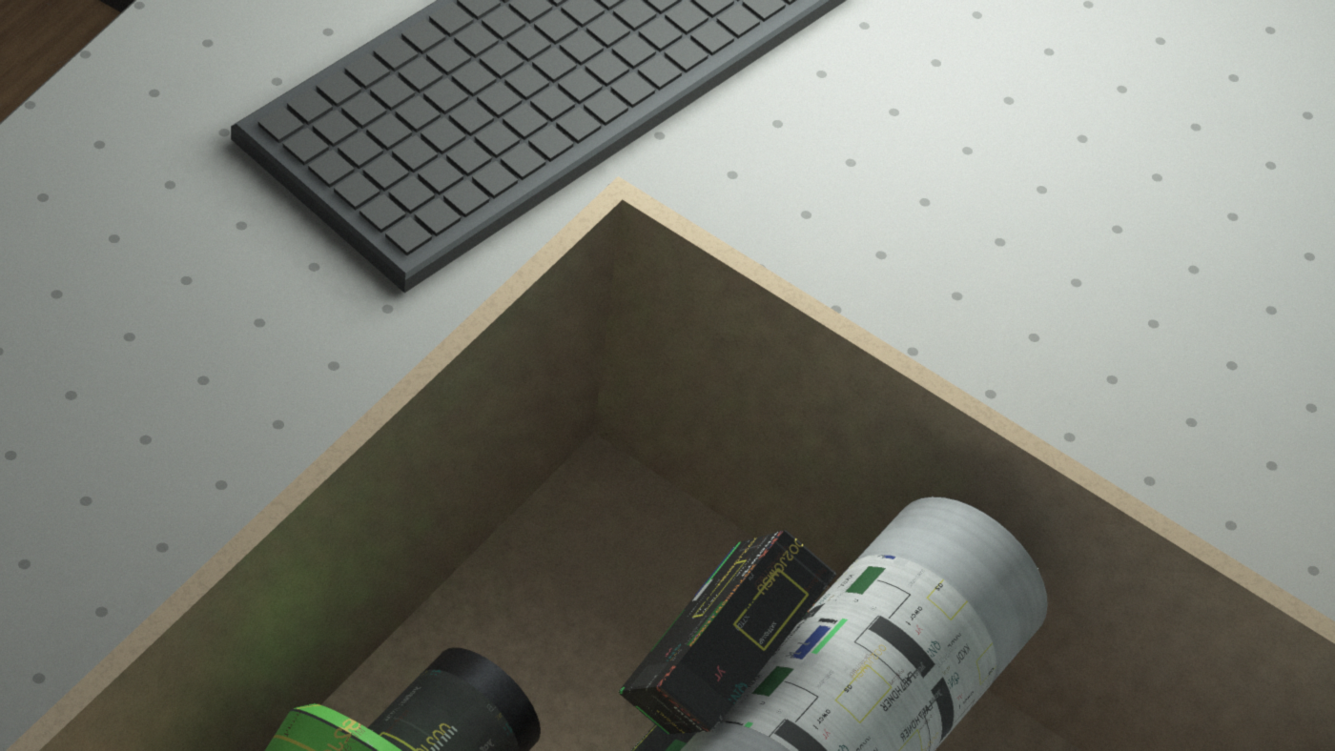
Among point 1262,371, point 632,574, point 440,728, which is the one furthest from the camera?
point 1262,371

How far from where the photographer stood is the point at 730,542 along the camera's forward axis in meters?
1.600

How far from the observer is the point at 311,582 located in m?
1.441

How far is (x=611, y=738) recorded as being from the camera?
152.9cm

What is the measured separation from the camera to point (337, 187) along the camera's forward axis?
1695 mm

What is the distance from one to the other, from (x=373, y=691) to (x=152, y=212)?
11.82 inches

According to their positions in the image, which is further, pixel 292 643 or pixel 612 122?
pixel 612 122

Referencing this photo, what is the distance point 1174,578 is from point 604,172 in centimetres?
43.5

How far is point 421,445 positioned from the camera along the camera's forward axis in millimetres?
1461

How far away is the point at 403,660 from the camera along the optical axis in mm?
1544

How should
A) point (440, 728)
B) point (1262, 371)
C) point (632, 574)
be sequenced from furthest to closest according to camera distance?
1. point (1262, 371)
2. point (632, 574)
3. point (440, 728)

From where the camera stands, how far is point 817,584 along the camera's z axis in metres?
1.370

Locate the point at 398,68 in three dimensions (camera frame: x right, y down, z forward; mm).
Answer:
(-136, -155, 1750)

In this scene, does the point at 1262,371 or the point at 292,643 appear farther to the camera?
the point at 1262,371

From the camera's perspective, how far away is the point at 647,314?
1545 millimetres

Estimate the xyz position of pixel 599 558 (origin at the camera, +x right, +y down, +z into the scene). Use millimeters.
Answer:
(-31, 84, 1588)

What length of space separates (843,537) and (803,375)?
9.6 cm

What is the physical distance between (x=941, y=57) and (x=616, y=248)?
34.6 cm

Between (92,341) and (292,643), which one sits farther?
(92,341)

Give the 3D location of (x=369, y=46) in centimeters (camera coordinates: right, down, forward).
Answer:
(-15.1, -16.7, 175.9)

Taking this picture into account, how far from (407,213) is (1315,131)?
479mm

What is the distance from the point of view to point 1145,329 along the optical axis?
1.708m

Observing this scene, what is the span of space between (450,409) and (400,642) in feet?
0.449
